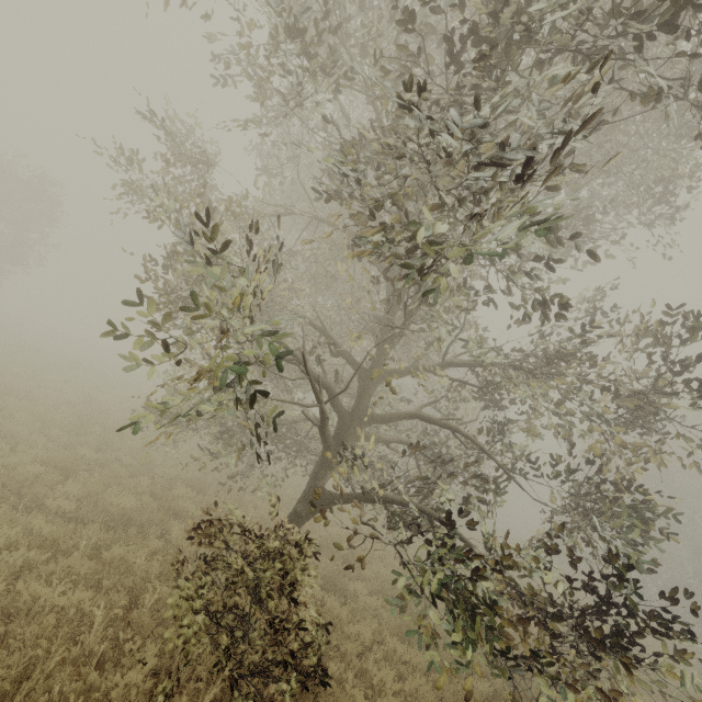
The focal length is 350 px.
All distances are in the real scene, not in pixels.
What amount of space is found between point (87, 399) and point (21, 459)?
400 inches

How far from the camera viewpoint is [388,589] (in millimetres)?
9703

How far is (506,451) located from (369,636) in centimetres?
481

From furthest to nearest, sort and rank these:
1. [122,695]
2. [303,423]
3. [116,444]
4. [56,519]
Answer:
[116,444] > [303,423] > [56,519] > [122,695]

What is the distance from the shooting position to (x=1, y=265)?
2317 centimetres

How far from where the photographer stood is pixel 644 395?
5691 millimetres

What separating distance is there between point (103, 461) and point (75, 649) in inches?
275

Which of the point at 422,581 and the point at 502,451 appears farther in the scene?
the point at 502,451

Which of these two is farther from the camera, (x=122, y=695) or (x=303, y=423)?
(x=303, y=423)

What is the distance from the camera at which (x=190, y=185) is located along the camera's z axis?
1043 cm

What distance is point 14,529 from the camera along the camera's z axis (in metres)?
5.67

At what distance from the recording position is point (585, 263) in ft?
26.8

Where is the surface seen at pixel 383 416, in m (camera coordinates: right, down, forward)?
(0.73, 1.46, 7.88)

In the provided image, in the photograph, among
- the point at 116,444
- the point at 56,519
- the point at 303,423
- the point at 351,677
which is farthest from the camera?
the point at 116,444

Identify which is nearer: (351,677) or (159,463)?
(351,677)

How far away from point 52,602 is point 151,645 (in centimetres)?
149

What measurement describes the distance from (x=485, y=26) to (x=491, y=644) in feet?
19.7

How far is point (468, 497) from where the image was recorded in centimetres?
729

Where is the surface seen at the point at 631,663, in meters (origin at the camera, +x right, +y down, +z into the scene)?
(3.32, 3.70, 4.16)

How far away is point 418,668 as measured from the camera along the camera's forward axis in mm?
7145

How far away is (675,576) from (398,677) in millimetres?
31197

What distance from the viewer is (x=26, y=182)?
22828mm

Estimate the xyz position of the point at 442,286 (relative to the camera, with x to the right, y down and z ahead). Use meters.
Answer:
(0.82, -0.57, 3.14)
